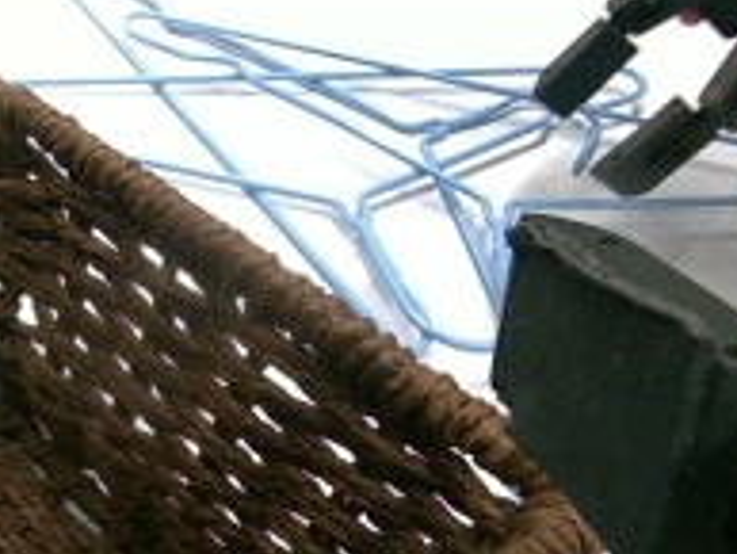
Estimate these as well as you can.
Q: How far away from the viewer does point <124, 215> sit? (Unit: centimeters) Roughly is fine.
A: 17 centimeters
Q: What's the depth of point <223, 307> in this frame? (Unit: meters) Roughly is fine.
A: 0.16 meters
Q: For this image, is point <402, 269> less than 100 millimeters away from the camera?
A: no
